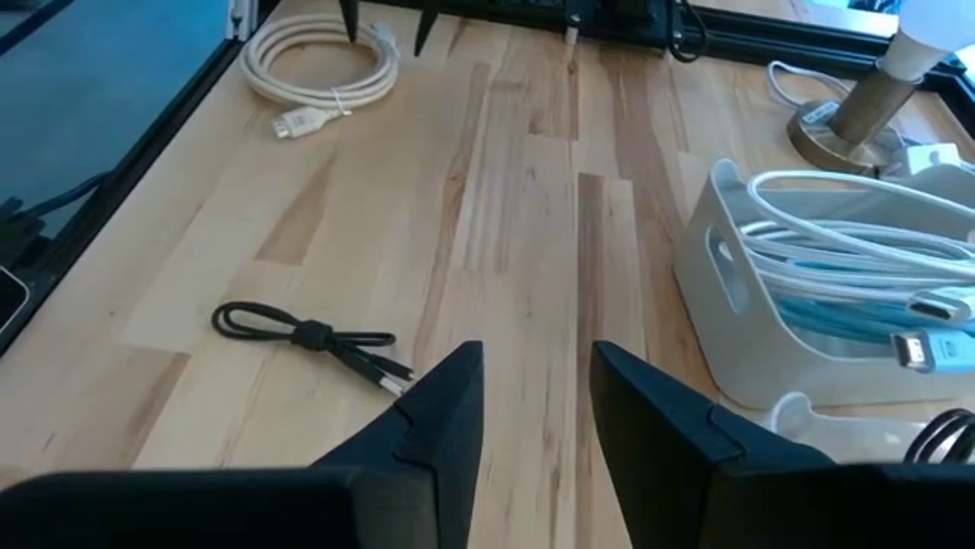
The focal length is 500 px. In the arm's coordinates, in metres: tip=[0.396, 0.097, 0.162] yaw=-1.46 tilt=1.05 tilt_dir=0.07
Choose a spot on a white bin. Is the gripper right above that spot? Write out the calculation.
White bin: pixel (770, 360)
Spot straight below the gripper: (495, 534)
Offset right in the image ~ 0.137 m
Offset up in the image ~ 0.072 m
Image right, in the arm's axes = (cos(yaw), sin(yaw)) = (cos(-1.46), sin(-1.46)) = (0.111, -0.994)
Image up, in the arm's axes = (-sin(yaw), cos(yaw)) = (0.994, 0.111)
Move = offset right * image right + offset up * image up = 0.137 * (0.111, -0.994) + 0.072 * (0.994, 0.111) = (0.087, -0.128) m
Goal = tip + move = (0.396, 0.097) + (0.087, -0.128) = (0.483, -0.031) m
Distance to move = sqrt(0.087**2 + (-0.128)**2) = 0.155 m
Lined up (within 0.02 m)? 0.155 >= 0.02, so no
